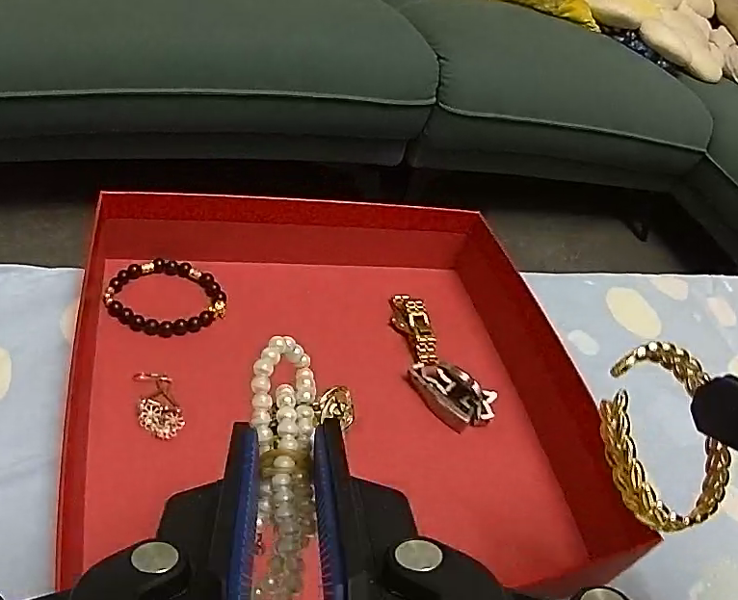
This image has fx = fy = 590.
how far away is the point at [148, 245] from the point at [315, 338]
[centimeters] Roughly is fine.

11 cm

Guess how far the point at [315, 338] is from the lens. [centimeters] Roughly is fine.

34 cm

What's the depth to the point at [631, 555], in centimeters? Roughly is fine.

22 cm

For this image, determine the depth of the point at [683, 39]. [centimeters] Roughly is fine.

123 cm

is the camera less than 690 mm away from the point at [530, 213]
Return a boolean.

False

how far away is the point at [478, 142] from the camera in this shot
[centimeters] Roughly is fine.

96 cm

